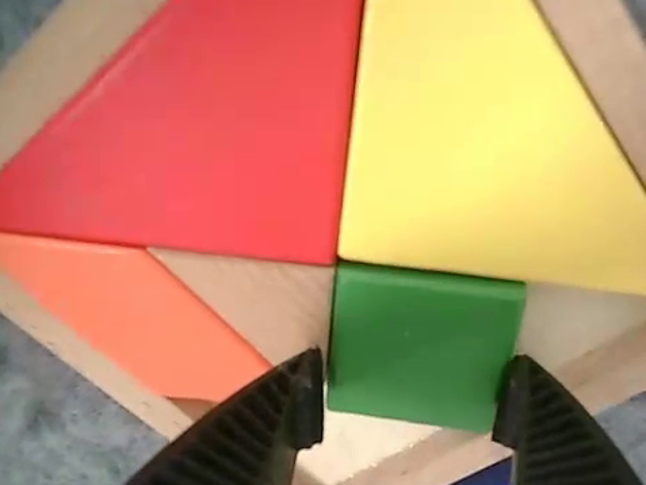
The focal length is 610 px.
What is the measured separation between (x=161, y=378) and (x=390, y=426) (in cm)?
5.3

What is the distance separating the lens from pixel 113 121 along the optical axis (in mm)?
105

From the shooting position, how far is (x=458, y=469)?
14.0 cm

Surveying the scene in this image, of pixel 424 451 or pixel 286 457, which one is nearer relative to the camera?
pixel 286 457

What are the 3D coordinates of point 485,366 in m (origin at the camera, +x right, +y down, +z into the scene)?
(0.032, 0.024, 0.118)

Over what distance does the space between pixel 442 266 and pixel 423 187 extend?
0.016 metres

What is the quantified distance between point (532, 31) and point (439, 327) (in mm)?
54

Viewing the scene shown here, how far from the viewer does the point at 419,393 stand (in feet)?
0.402

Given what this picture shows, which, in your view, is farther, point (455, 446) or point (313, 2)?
point (455, 446)

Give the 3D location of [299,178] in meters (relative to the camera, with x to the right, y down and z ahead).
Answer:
(-0.004, -0.011, 0.107)

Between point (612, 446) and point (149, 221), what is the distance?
86 mm

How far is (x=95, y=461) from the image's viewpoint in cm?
16.1

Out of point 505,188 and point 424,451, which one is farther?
point 424,451

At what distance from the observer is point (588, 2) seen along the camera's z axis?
9.1 centimetres

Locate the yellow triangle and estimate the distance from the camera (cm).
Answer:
(486, 126), 10.1 cm

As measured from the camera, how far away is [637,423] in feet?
0.459

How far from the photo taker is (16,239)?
0.386 ft

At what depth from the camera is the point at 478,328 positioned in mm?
115

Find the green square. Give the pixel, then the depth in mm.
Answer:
(425, 335), 117 mm

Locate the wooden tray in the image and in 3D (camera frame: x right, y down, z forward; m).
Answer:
[629,99], at (0.049, -0.023, 0.097)
